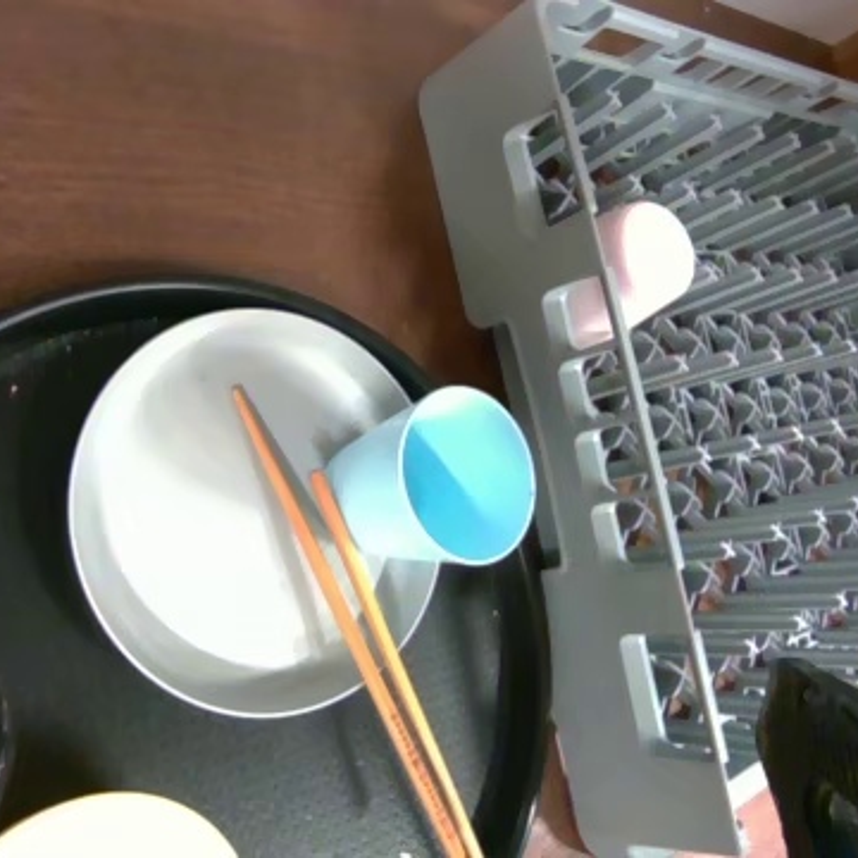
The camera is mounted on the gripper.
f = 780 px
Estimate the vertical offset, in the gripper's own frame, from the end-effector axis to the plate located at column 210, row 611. down 15.4 centimeters
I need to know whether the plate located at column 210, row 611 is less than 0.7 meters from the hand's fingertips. yes
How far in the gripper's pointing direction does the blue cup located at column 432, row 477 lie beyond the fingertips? approximately 25.3 centimeters
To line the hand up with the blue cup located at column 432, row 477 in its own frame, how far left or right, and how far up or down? right 2.0 centimeters, down 11.2 centimeters
